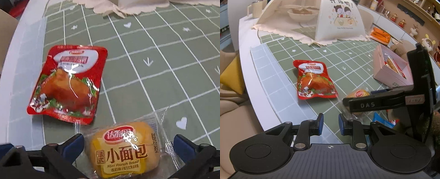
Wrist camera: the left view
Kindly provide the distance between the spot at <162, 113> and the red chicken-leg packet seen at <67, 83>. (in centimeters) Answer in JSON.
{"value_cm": 12.5}
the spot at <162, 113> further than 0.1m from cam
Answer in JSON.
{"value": true}
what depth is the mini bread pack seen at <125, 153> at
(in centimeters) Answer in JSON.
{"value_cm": 11.7}
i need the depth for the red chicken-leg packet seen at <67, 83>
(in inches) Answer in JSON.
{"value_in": 7.9}
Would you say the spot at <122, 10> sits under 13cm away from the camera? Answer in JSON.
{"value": false}
